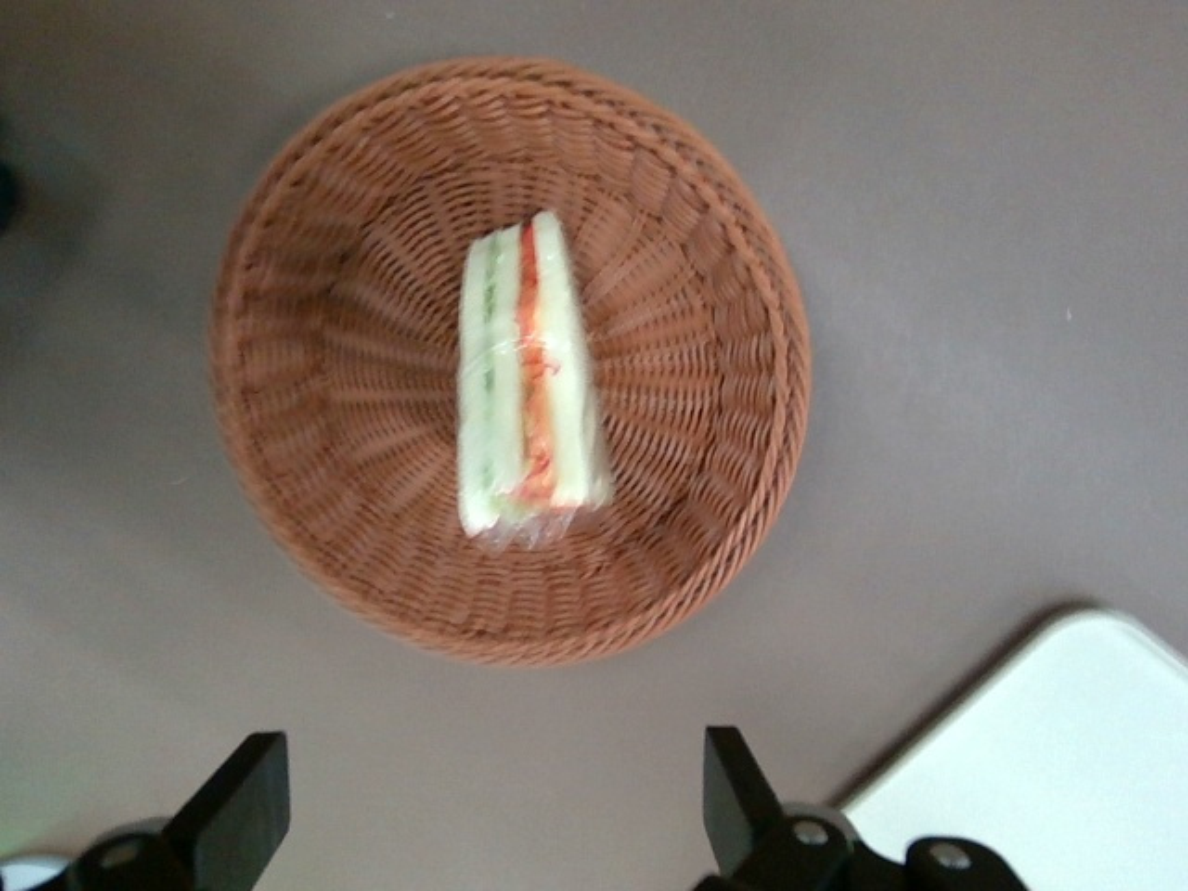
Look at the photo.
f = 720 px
Check whether the basket measures more than 20 cm from side to side. (yes/no)
Yes
distance from camera to the tray?
42.3 cm
Tell me which of the basket and the sandwich sits nearer to the lens.
The sandwich
